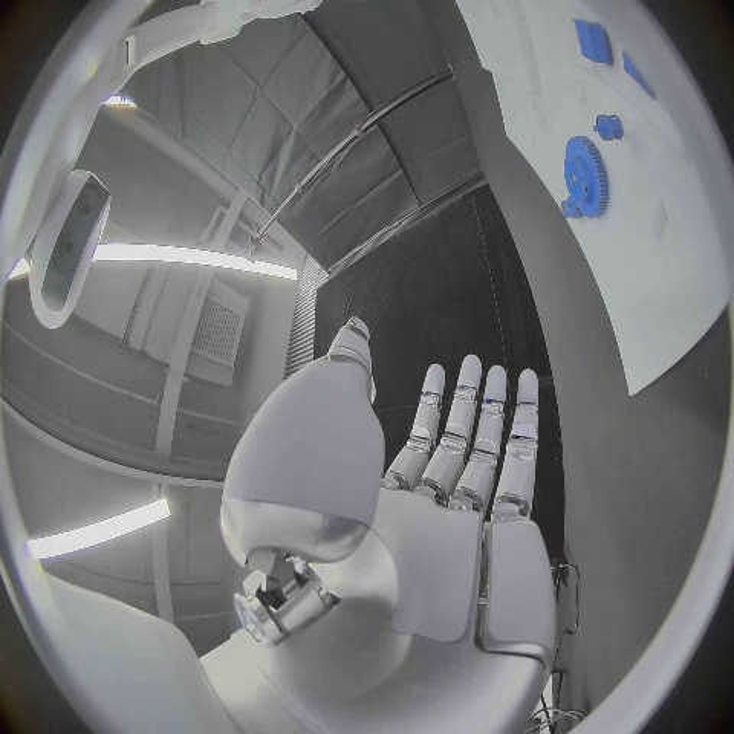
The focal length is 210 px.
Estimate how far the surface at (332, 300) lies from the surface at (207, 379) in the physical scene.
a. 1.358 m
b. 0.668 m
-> a. 1.358 m
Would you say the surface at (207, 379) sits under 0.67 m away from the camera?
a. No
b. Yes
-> a. No
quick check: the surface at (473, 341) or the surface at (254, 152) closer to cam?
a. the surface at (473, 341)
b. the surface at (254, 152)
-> a. the surface at (473, 341)
